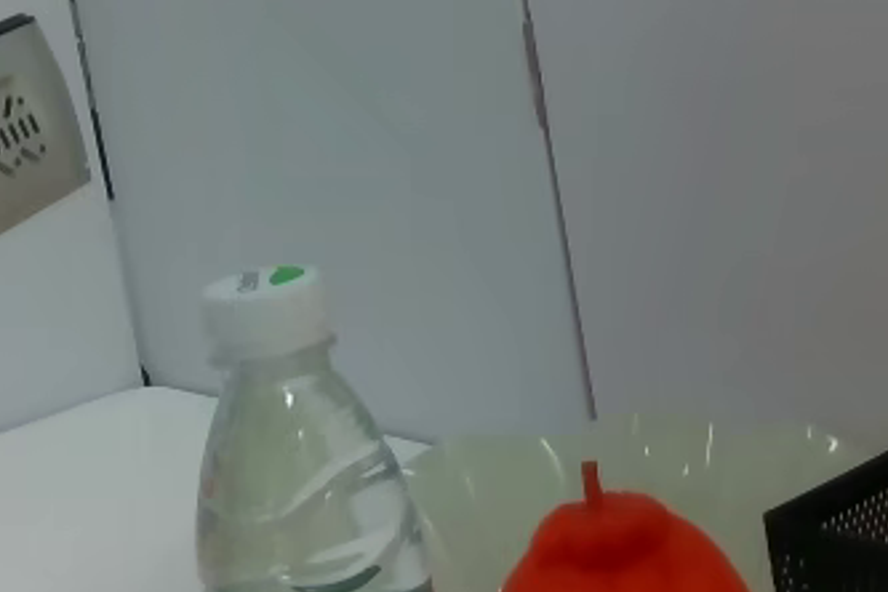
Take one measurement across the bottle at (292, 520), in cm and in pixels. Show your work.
True span: about 5.6 cm
Endpoints: (194, 535), (408, 503)
Apparent span = sqrt((408 - 194)^2 + (535 - 503)^2) = 216 px
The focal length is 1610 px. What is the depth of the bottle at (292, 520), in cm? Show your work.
Distance from the camera = focal length * true span / apparent span = 1610 * 5.6 / 216 = 41.7 cm
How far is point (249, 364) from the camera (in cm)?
40.5
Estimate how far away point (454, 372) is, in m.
0.797
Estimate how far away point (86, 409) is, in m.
1.009
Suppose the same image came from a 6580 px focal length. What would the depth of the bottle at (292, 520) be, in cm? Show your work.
Distance from the camera = focal length * true span / apparent span = 6580 * 5.6 / 216 = 170.6 cm
